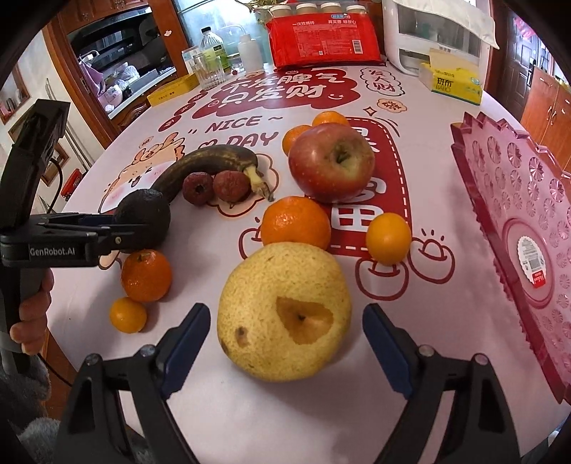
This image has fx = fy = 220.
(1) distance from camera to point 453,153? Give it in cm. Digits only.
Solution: 9.5
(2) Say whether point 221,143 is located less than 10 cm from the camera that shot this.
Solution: no
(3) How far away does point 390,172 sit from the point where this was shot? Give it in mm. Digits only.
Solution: 188
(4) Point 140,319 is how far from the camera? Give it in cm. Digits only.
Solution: 13.8
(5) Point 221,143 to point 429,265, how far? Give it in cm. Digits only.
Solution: 27.9
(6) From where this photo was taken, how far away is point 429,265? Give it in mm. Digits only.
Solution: 136
